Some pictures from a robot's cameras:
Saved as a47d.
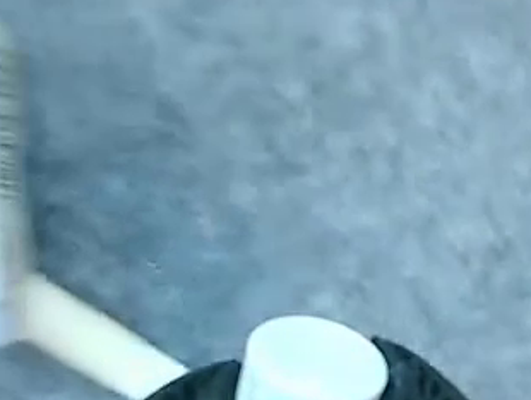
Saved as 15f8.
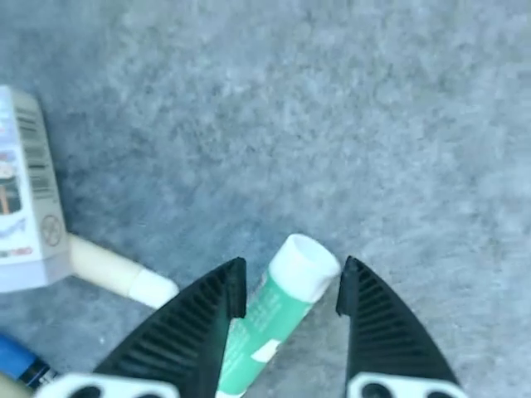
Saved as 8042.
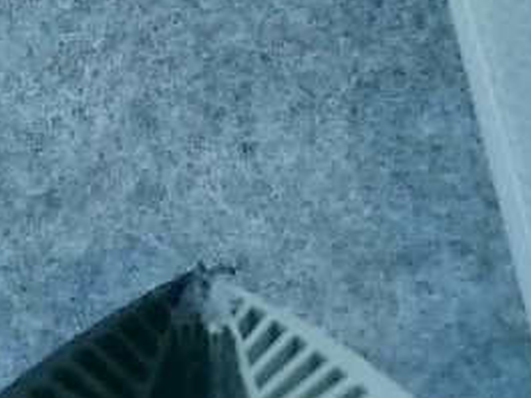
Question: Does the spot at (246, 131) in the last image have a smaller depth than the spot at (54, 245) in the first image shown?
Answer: Yes

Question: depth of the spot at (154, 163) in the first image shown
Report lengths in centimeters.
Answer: Approx. 15.5 centimetres

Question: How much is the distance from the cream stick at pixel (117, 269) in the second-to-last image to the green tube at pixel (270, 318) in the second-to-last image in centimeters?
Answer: Approx. 5.6 centimetres

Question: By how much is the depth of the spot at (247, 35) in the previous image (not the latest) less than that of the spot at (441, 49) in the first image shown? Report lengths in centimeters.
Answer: 3.0 centimetres

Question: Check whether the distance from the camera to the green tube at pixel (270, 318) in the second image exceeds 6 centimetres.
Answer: Yes

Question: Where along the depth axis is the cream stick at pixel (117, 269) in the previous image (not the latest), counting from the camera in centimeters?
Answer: Approx. 12.9 centimetres

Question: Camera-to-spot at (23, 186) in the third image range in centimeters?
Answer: Approx. 15.1 centimetres

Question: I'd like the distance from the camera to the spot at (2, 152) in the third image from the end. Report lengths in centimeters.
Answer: Approx. 14.6 centimetres

